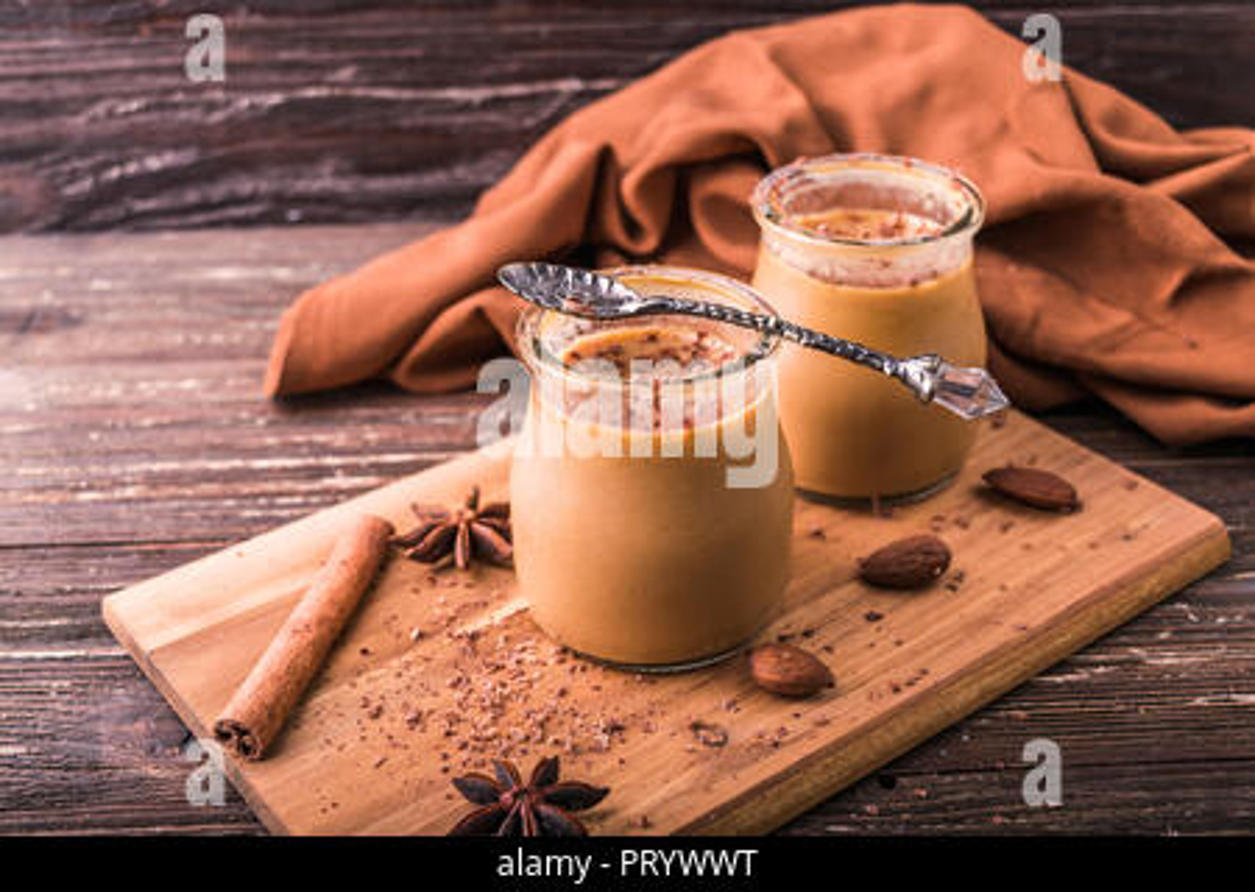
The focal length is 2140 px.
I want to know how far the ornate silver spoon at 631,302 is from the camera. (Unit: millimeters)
492 millimeters.

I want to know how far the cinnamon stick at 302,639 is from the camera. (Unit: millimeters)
488 millimeters.

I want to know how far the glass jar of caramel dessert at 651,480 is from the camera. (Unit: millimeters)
466 millimeters.

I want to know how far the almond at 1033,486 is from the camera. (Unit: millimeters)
549 millimeters.

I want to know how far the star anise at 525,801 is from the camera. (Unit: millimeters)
448 millimeters.

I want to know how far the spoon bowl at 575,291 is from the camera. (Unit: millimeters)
495 millimeters.

